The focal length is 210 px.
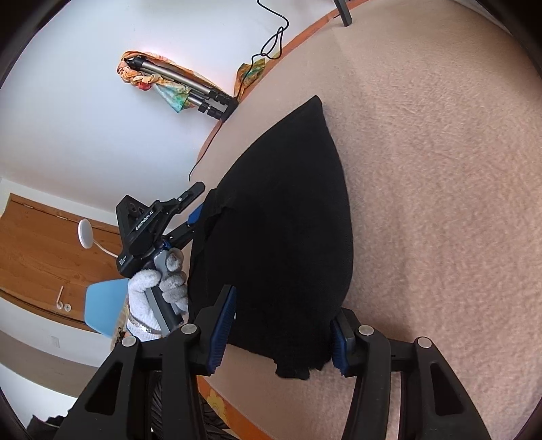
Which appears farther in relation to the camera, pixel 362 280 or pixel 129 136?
pixel 129 136

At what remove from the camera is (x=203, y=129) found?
1.948ft

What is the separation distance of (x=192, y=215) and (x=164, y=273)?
103 millimetres

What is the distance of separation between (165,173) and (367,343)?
97.7 centimetres

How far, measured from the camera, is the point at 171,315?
0.253 meters

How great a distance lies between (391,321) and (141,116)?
760mm

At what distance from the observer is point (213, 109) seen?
1.437 feet

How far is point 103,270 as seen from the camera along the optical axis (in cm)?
101.7

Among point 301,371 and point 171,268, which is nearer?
point 301,371

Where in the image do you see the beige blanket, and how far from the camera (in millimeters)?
(440, 169), 68 millimeters

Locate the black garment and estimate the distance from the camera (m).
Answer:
(281, 220), 0.140 m

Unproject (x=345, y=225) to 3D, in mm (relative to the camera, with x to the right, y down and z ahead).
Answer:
(40, -4, 111)

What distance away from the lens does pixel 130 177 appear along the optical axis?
82.6cm

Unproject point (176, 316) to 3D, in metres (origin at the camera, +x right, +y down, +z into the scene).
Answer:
(-0.140, 0.120, 0.259)

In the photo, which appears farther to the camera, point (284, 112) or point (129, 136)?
point (129, 136)

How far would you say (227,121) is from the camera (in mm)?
428

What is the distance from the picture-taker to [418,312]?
65 mm

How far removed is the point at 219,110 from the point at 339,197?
0.473 m

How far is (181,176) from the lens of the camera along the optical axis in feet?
2.832
